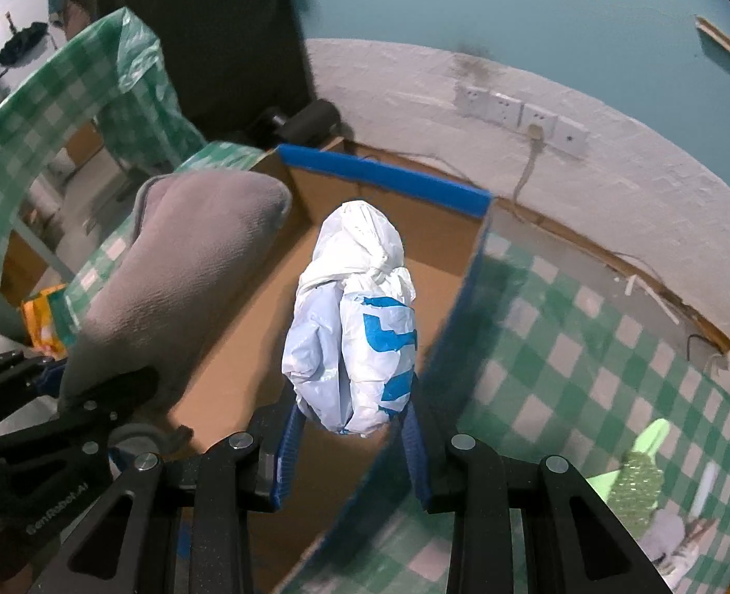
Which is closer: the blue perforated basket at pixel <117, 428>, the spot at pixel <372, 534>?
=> Not in frame
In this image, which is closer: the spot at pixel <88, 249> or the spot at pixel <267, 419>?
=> The spot at pixel <267, 419>
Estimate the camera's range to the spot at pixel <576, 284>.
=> Around 274 millimetres
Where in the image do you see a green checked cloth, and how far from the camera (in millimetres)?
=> <599, 339>, 251 millimetres
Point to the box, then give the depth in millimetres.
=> <240, 354>, 295 millimetres
